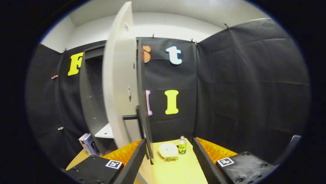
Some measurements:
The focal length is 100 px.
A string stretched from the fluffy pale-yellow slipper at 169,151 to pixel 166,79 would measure 78.2 cm.
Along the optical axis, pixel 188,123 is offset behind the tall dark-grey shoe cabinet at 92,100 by 57.5 cm.
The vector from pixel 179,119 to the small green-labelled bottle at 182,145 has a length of 47.2 cm.
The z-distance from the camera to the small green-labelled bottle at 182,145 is 60.6 cm.
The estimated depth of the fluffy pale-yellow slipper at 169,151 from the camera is 59.4 cm.
